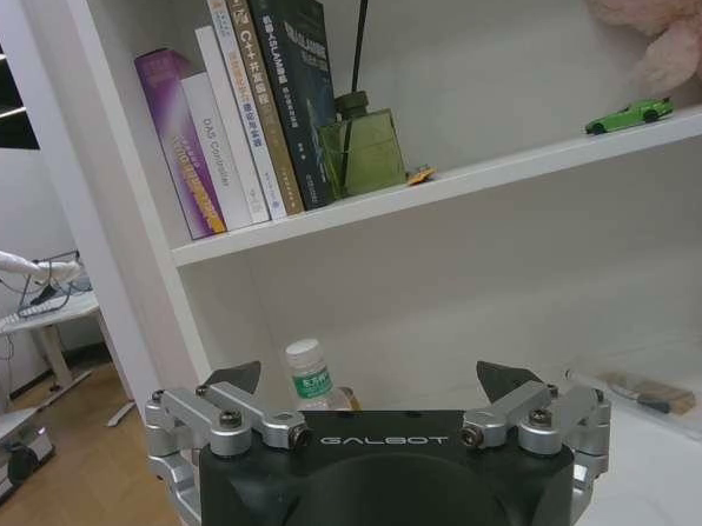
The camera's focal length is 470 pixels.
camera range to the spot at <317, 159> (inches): 19.9
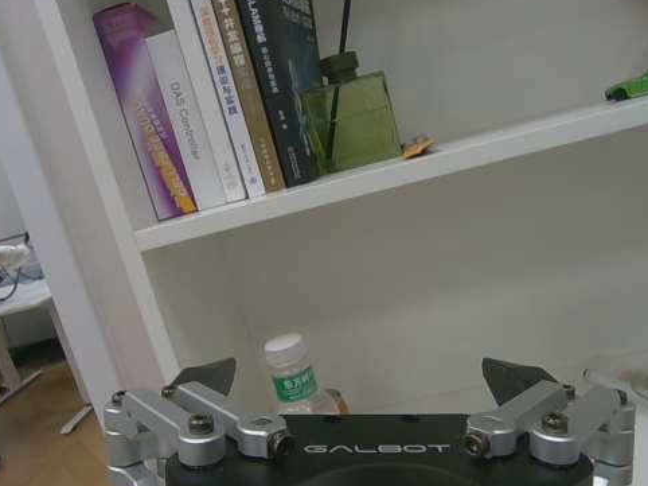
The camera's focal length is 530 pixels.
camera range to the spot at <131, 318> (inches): 29.7
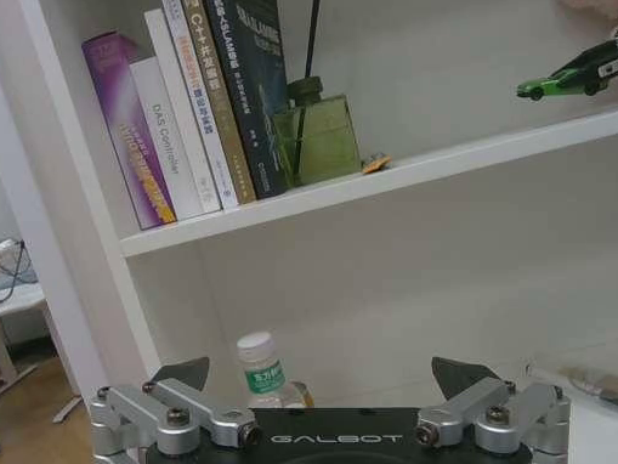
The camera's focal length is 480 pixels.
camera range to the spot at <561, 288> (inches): 27.6
